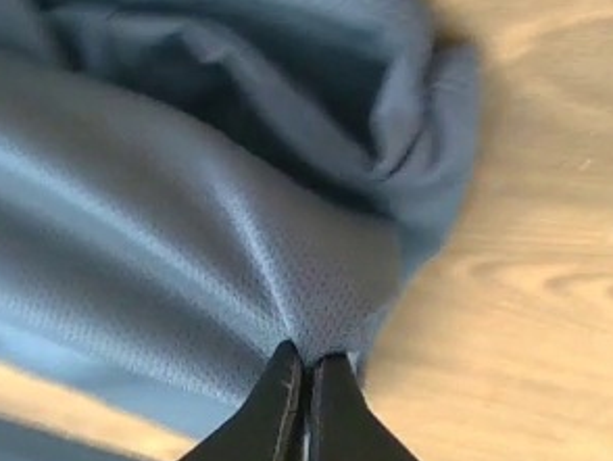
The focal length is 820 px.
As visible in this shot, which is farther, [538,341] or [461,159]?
[538,341]

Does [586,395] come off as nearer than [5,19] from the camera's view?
No

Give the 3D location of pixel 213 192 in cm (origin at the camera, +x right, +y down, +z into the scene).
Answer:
(-1.7, -0.7, 15.1)

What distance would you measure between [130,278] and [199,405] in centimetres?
2.8

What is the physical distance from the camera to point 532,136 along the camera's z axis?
0.181m

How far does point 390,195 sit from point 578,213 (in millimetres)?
49

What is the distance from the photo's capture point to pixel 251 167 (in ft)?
0.511

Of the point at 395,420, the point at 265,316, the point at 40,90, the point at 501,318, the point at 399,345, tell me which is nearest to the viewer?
the point at 265,316

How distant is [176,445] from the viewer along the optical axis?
0.383m

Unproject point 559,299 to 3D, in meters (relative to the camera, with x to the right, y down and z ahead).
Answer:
(0.067, 0.018, 0.214)

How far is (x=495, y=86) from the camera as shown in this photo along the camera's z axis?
17.5cm

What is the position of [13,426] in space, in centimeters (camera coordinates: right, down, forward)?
(-15.9, 10.7, 44.9)

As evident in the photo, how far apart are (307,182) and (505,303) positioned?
7.7 cm

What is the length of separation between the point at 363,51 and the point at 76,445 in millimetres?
329

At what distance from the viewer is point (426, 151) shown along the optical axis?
0.561ft

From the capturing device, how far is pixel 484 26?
166 millimetres

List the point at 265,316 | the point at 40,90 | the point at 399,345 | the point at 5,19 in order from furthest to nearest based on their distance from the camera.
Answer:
the point at 399,345 → the point at 5,19 → the point at 40,90 → the point at 265,316

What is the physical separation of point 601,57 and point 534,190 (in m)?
0.040

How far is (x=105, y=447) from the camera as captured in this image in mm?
420

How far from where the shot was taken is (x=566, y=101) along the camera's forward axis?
17.1 centimetres

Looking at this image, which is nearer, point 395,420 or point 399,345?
point 399,345

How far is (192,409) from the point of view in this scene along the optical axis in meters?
0.159

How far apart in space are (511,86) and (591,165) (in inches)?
1.04
